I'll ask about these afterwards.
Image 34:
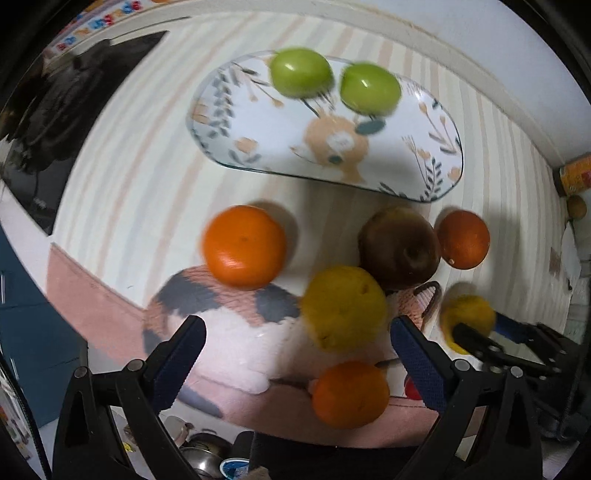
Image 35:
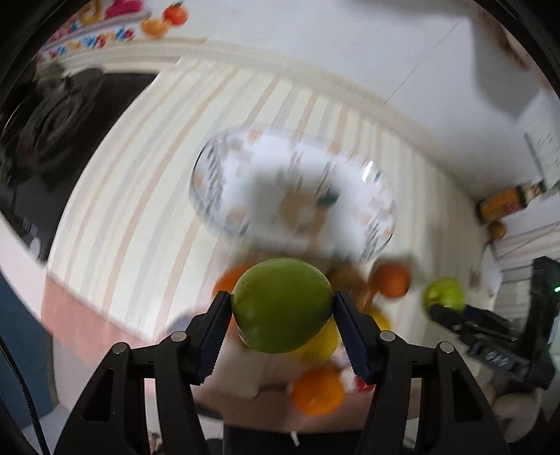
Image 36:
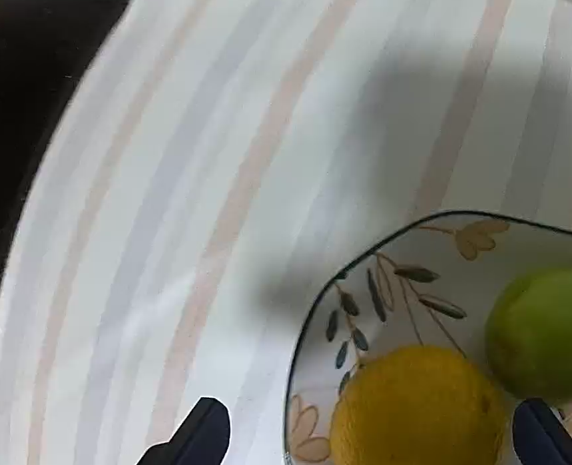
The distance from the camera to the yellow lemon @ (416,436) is 9.9cm.
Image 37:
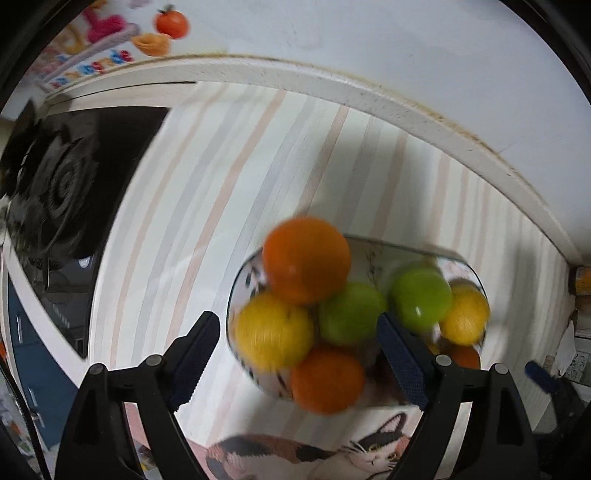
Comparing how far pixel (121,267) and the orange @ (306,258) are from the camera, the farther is pixel (121,267).
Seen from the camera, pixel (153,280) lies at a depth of 21.9cm.
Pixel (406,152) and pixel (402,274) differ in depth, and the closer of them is pixel (402,274).
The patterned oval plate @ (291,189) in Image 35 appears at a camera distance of 29.4cm.
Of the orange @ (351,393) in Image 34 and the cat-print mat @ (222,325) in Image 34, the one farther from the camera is the cat-print mat.
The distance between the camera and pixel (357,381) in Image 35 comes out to 24.3cm.
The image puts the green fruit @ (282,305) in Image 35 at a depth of 10.3cm.
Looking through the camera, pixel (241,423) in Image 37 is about 20.2cm away.
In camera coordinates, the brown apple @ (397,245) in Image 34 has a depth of 14.1cm.
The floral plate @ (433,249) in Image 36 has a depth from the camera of 15.2cm.
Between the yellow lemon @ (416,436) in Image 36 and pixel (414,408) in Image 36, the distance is 0.8cm.
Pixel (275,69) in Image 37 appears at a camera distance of 21.7cm.
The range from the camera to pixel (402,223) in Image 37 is 22.4cm.
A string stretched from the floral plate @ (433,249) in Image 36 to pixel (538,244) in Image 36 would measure 4.4cm.
